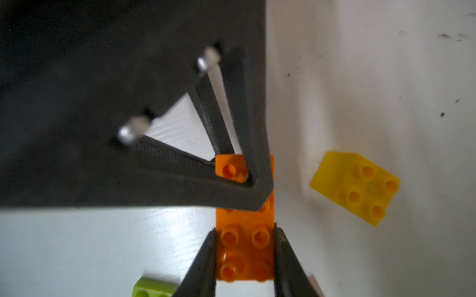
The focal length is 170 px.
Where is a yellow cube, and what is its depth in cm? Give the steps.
Position in the image: (349, 180)
Edge pixels: (342, 206), (369, 161)
Size in the image = √((369 − 342)² + (206 − 161)²) = 52 px
True size ≈ 3.0 cm
Distance from the camera = focal length × true size ÷ size in the image = 170 × 3.0 ÷ 52 = 9.8 cm
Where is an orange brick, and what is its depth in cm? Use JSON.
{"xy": [245, 229], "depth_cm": 8.8}
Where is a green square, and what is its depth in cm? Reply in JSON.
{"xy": [147, 288], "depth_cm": 13.2}
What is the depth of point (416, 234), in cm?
14.7
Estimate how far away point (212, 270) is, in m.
0.078
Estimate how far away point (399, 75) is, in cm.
14.6
